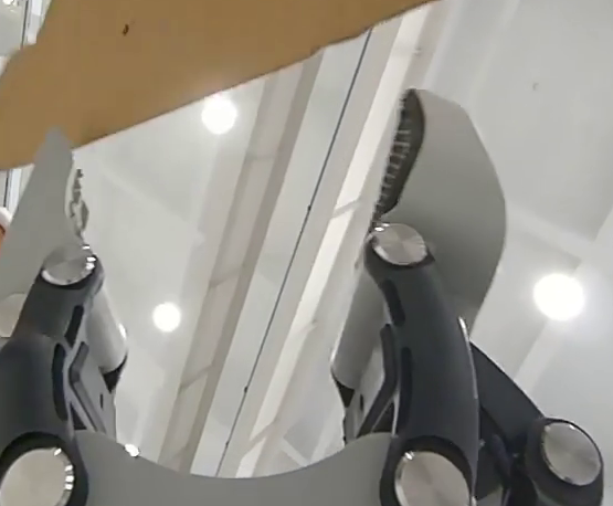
In terms of distance to the camera, which is greater: point (x=538, y=355) or point (x=602, y=12)?
=> point (x=538, y=355)
In terms of distance to the camera, which is greater: point (x=542, y=219) or point (x=171, y=148)?
=> point (x=171, y=148)
In terms of distance to the camera, which is greater: point (x=483, y=46) or point (x=213, y=265)?
=> point (x=213, y=265)
So how far away from us is point (x=272, y=231) in this picture in feet?
=> approximately 13.7 feet
I'm wondering how far point (x=171, y=148) is from point (x=272, y=231). Answer in feet.
=> approximately 3.5 feet
